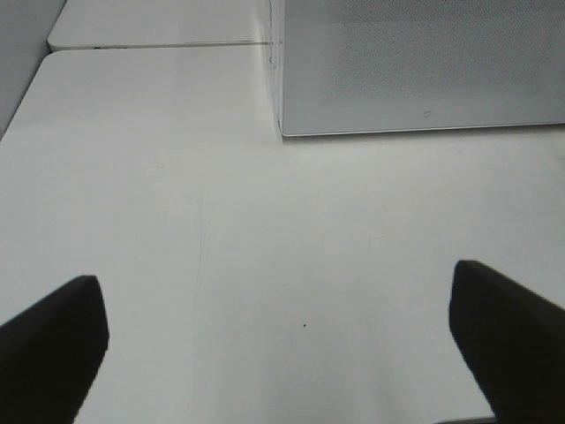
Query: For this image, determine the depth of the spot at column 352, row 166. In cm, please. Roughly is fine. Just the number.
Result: 53
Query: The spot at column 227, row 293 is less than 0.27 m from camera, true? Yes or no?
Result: No
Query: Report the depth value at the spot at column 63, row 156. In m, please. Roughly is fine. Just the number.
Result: 0.54
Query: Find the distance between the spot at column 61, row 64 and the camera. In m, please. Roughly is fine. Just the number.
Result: 0.67
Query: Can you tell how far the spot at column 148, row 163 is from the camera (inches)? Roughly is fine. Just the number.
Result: 21
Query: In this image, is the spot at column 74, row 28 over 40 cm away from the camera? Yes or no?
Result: Yes
